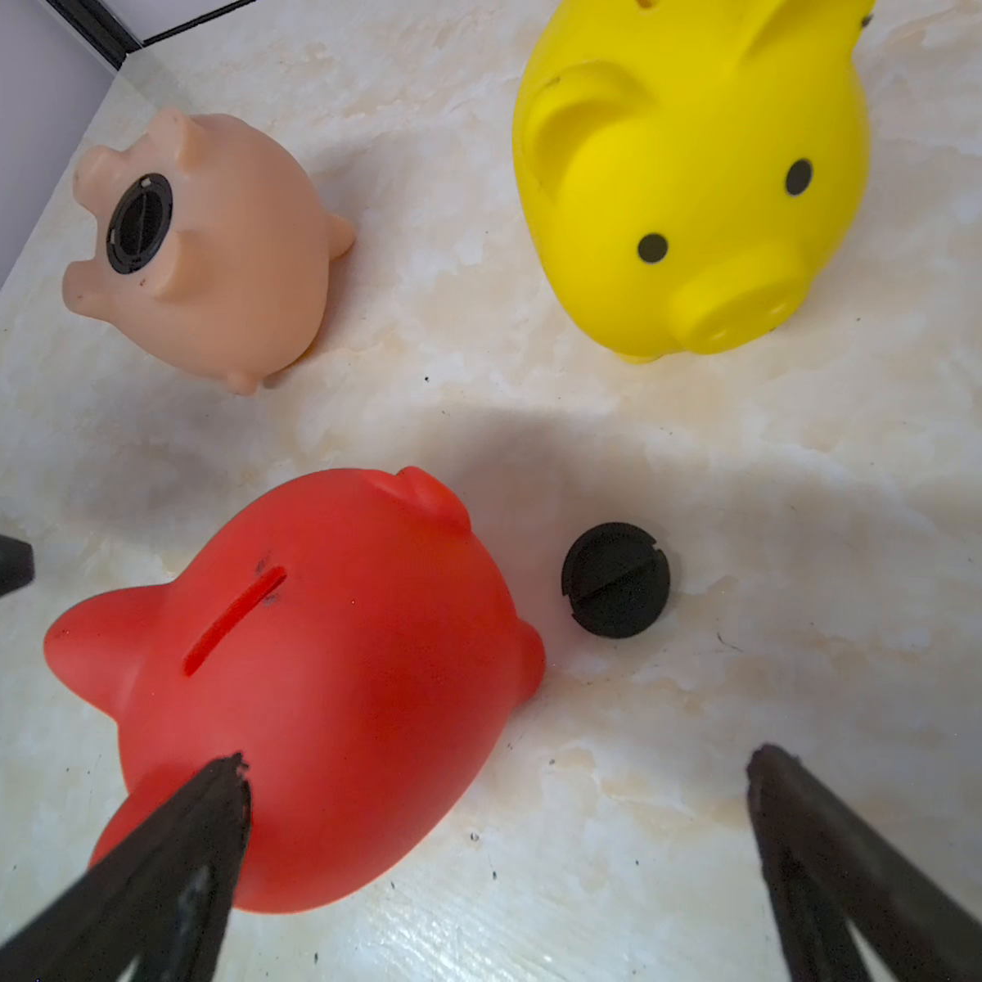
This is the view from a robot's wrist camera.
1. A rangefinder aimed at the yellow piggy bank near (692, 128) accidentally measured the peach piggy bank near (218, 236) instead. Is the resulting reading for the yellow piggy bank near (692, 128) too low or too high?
too high
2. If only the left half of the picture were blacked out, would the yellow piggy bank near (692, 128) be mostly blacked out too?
no
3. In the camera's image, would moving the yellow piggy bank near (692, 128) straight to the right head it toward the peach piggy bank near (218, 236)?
no
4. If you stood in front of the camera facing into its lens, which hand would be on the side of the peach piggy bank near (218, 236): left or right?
right
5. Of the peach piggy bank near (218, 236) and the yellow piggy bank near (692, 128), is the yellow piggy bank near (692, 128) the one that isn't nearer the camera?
no
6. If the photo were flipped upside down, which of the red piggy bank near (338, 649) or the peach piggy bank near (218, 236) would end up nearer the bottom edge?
the peach piggy bank
